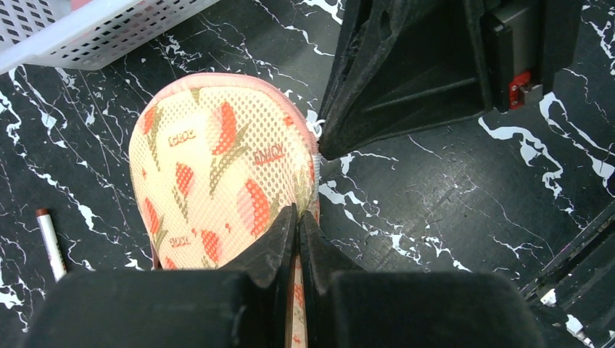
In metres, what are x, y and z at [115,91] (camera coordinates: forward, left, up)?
(0.320, 0.192, 0.088)

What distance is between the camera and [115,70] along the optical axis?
32.1 cm

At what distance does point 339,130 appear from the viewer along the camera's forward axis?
0.147 m

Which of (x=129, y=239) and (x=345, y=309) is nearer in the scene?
(x=345, y=309)

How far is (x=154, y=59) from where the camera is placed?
31.7 centimetres

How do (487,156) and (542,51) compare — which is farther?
(487,156)

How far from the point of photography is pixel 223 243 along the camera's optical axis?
175 millimetres

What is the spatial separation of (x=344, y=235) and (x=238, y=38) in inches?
8.57

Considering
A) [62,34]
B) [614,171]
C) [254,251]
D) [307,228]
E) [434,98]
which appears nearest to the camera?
[254,251]

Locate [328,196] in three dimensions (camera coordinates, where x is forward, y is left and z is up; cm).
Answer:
(29.3, -2.4, -1.8)

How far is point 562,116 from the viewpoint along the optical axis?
273 mm

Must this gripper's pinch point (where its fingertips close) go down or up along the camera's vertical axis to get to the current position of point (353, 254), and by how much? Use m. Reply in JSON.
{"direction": "down", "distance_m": 0.052}

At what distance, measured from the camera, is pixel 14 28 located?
10.49 inches

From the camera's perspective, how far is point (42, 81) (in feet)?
1.081

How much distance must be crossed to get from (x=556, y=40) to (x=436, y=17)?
0.037 meters

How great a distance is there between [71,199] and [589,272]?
49.3 centimetres

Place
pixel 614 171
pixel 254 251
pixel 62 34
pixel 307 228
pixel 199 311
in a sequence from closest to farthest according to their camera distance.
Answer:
pixel 199 311 < pixel 254 251 < pixel 307 228 < pixel 62 34 < pixel 614 171

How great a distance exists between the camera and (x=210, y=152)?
0.174m

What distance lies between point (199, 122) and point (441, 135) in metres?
0.213

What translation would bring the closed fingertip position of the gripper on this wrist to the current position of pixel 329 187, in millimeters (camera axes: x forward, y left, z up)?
(144, -28, 9)

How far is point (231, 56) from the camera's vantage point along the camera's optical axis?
0.308 meters

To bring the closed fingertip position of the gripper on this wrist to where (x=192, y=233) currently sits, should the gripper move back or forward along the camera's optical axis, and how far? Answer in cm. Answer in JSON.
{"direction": "forward", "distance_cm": 3.8}

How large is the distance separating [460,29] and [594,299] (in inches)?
11.75

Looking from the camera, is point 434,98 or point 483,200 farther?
point 483,200

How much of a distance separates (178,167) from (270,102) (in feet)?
0.239

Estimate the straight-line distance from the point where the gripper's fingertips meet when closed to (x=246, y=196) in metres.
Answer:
0.032

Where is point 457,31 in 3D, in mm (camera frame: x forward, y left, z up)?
(109, -54, 51)
